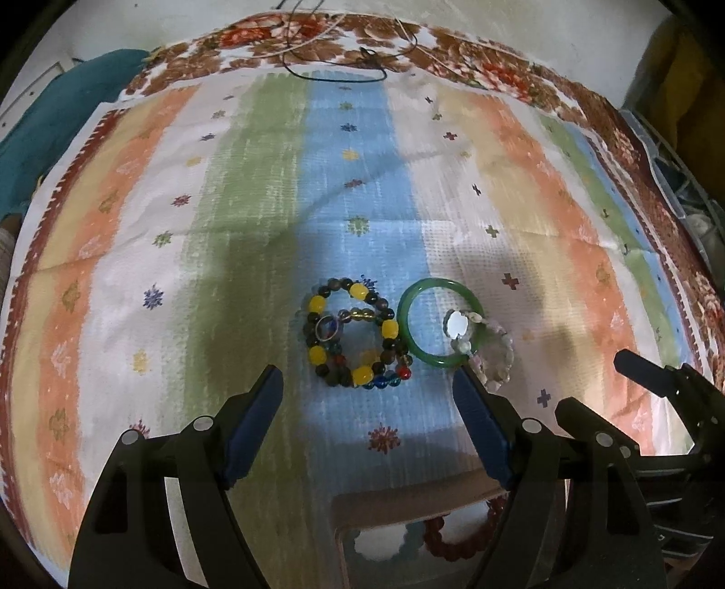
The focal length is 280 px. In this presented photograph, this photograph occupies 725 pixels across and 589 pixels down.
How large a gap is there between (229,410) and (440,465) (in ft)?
0.527

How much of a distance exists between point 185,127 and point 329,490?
1.525ft

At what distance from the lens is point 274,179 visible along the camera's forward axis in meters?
0.259

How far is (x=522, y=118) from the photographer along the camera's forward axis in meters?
0.430

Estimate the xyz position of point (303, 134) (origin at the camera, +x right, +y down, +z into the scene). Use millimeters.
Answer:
(-79, -203, 294)

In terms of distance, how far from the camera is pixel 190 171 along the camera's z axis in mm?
250

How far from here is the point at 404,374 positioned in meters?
0.198

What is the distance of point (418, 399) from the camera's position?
192 millimetres

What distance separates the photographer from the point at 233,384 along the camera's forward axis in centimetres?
17.5

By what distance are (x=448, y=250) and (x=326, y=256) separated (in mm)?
112

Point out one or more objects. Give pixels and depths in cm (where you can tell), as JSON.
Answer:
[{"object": "green bangle", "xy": [404, 317]}, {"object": "striped cloth", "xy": [521, 204], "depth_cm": 29.5}, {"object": "shiny metal box", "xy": [408, 503], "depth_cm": 12.6}, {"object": "teal cushion", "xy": [45, 136]}, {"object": "black cord", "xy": [335, 77]}, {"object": "red bead bracelet", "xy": [453, 539]}]

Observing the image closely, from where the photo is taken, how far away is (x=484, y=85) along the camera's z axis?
18.62 inches

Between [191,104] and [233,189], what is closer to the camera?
[233,189]

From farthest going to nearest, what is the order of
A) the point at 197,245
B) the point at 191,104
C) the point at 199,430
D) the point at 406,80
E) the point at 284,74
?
1. the point at 406,80
2. the point at 284,74
3. the point at 191,104
4. the point at 197,245
5. the point at 199,430

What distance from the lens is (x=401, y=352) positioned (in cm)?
20.4

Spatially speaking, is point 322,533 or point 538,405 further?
point 538,405

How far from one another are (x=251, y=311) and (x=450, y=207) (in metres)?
0.213

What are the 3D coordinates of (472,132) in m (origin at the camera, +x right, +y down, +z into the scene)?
(0.162, -0.256, 0.352)
